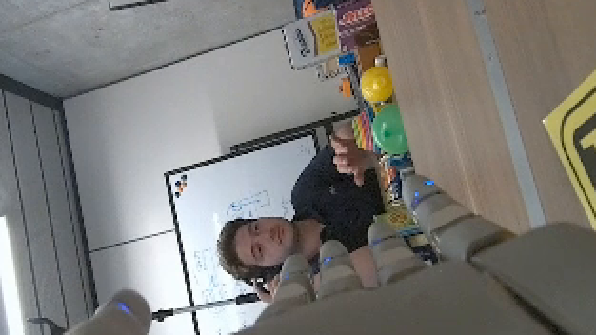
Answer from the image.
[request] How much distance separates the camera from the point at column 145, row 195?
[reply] Roughly 2.31 meters.
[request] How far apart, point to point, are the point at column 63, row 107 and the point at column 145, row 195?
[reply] My estimate is 0.73 meters.
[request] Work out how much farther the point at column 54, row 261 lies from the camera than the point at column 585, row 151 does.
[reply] Approximately 1.79 meters.
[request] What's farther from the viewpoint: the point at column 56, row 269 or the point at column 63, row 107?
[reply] The point at column 63, row 107 is further away.
